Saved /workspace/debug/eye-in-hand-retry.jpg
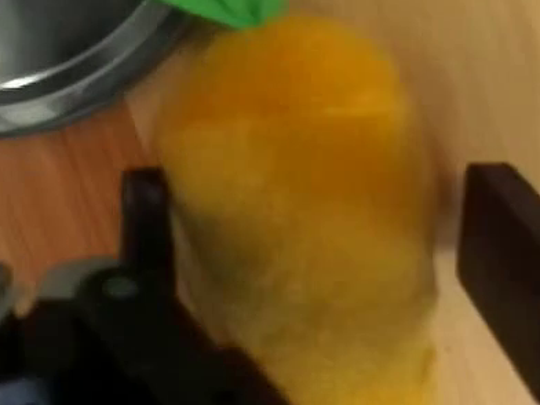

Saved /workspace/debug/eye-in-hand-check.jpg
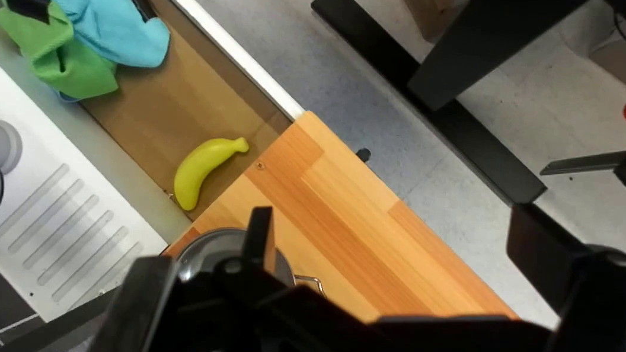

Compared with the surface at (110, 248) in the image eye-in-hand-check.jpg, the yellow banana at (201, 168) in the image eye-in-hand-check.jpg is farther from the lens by 8.8cm.
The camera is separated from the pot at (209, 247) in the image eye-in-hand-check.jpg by 35.0cm.
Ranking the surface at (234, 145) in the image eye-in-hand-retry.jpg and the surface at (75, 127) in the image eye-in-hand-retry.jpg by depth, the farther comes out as the surface at (75, 127) in the image eye-in-hand-retry.jpg.
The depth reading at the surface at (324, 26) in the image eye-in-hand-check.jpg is 103.3cm.
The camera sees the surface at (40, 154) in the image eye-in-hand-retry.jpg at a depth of 18.5cm.
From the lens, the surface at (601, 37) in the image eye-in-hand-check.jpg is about 95.9cm away.
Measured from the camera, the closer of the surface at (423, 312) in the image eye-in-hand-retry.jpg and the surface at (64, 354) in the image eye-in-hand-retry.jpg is the surface at (64, 354) in the image eye-in-hand-retry.jpg.
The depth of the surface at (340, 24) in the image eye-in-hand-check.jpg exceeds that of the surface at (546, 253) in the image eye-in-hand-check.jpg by 88.0cm.
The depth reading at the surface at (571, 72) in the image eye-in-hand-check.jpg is 96.9cm.
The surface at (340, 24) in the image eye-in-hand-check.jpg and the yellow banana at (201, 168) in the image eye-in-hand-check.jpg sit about 67.5cm from each other.
